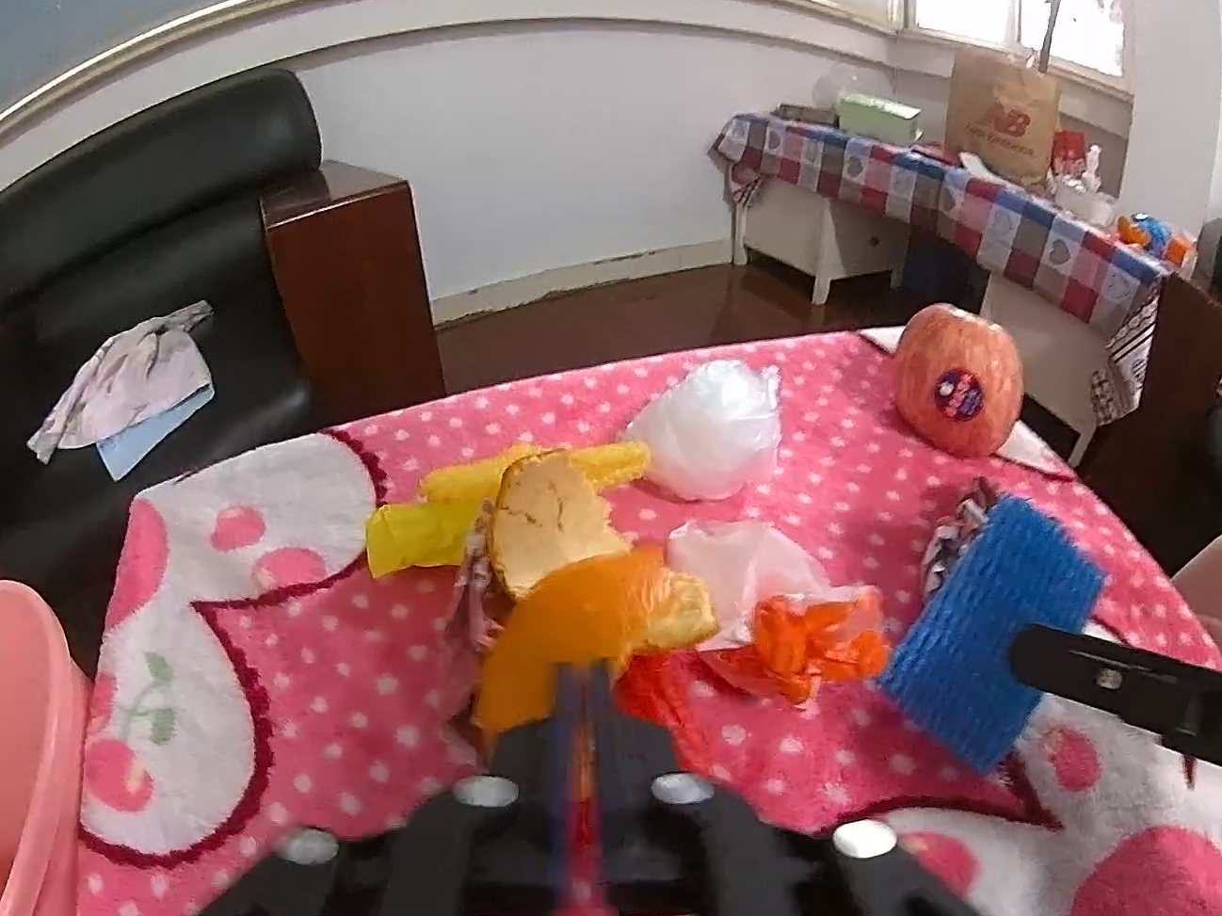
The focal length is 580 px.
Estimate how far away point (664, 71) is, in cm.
122.9
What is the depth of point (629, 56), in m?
1.17
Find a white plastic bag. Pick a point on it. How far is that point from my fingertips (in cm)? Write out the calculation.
Where the fingertips would meet: at (582, 683), depth ≈ 13.1 cm
White plastic bag: at (711, 428), depth ≈ 21.9 cm
Forward = object depth − fingertip depth = 21.9 − 13.1 = 8.8 cm
Right of the fingertips ≈ 5.0 cm
Down from the fingertips ≈ -7.5 cm
Distance = √(forward² + right² + down²) = √(8.8² + 5.0² + (-7.5)²) = 12.6 cm
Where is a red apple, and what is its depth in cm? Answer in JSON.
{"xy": [954, 377], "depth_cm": 23.7}
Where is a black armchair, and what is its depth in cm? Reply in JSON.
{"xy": [146, 272], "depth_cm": 77.4}
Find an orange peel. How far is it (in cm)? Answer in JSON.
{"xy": [589, 593], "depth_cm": 14.8}
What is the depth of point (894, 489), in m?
0.25
